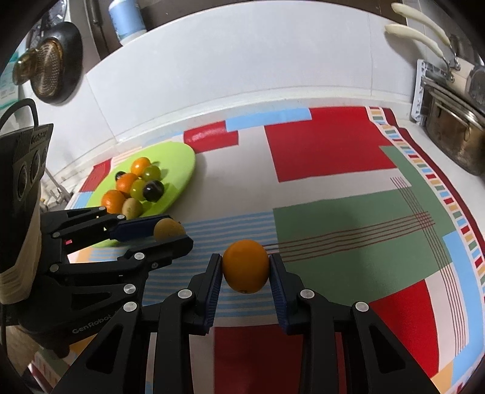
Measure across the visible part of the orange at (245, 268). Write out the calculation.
Real size ≈ 3.3 cm
Edges: (245, 239), (245, 293)
Size in the image = 293 − 239 = 54 px
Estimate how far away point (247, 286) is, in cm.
10.2
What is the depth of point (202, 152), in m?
0.291
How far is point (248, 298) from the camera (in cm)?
13.3
